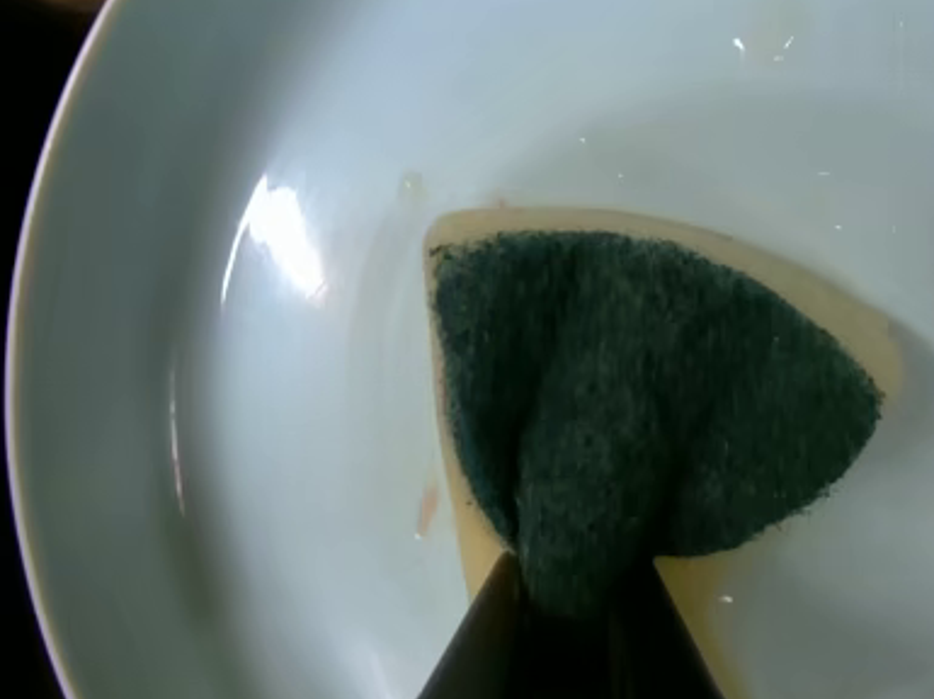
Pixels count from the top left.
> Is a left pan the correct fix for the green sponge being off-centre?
No
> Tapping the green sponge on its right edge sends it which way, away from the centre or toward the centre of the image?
Toward the centre
